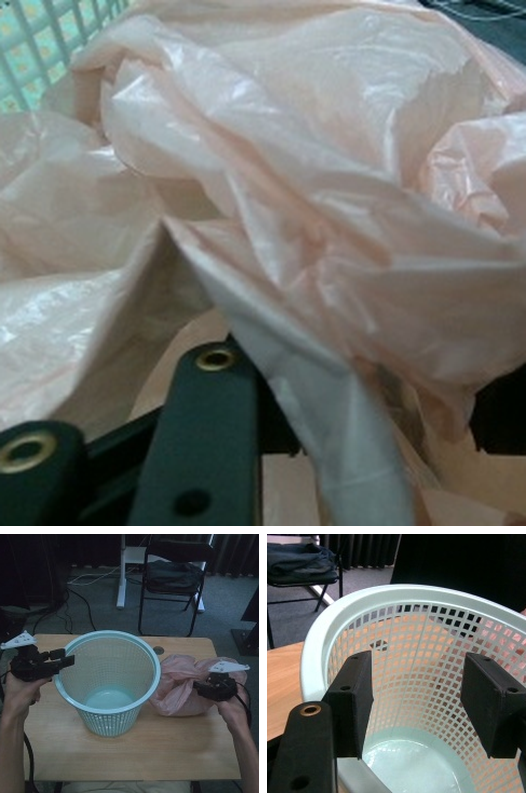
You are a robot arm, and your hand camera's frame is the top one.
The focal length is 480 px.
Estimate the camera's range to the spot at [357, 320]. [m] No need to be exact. 0.06 metres
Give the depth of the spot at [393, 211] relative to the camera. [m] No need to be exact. 0.06 metres
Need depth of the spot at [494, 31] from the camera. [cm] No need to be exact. 165 centimetres
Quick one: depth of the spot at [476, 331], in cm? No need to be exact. 5 centimetres
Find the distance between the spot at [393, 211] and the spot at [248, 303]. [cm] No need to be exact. 2 centimetres
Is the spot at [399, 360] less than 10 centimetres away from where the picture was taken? Yes
